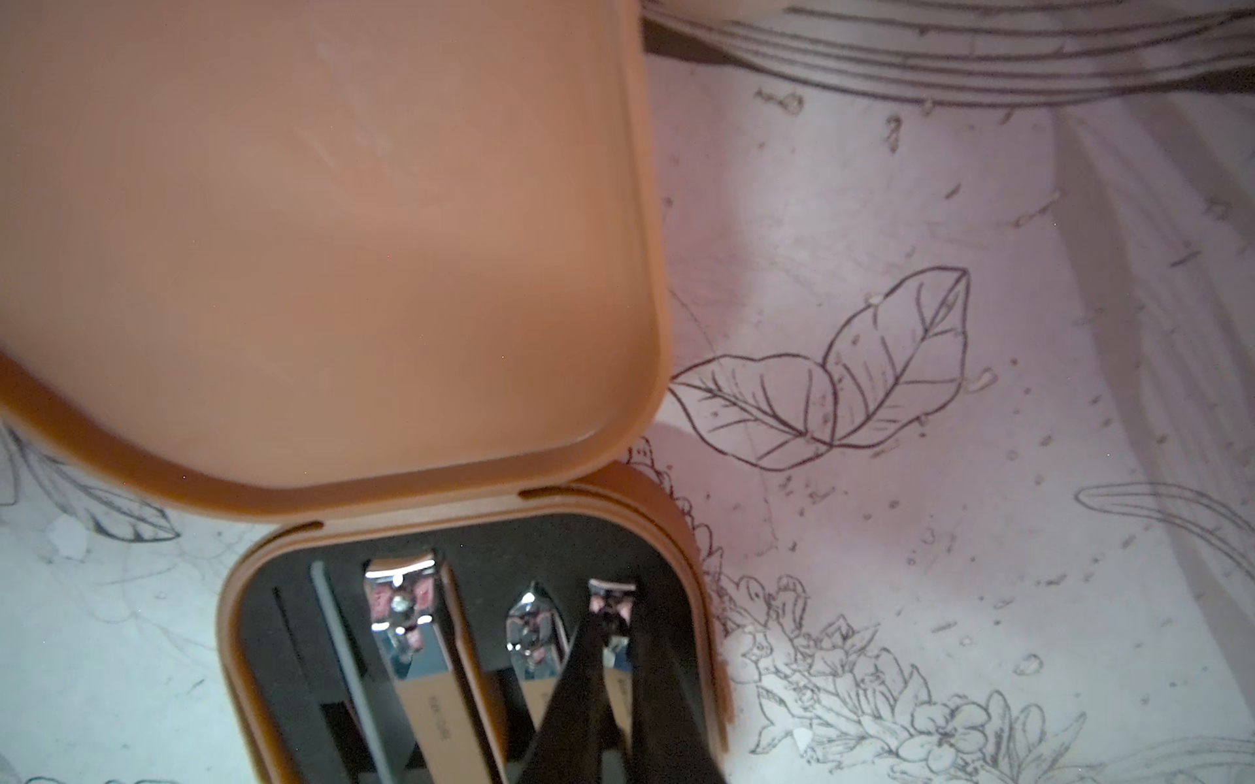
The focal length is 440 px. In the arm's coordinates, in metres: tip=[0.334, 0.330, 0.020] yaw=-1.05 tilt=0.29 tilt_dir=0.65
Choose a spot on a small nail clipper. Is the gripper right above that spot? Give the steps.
Small nail clipper: at (612, 593)
Where the gripper would land: (620, 633)
Gap right in the image ≈ -0.002 m
Gap up in the image ≈ 0.011 m
Image right, in the arm's axes = (cos(yaw), sin(yaw)) = (cos(-1.05), sin(-1.05)) = (0.498, -0.867)
Image up, in the arm's axes = (-sin(yaw), cos(yaw)) = (0.867, 0.498)
Move = gap right × image right + gap up × image up = -0.002 × (0.498, -0.867) + 0.011 × (0.867, 0.498) = (0.009, 0.007) m
Goal = tip + move = (0.334, 0.330) + (0.009, 0.007) = (0.343, 0.337) m
Distance to move = √(0.009² + 0.007²) = 0.011 m
Lined up (within 0.02 m)? 0.011 < 0.02, so yes
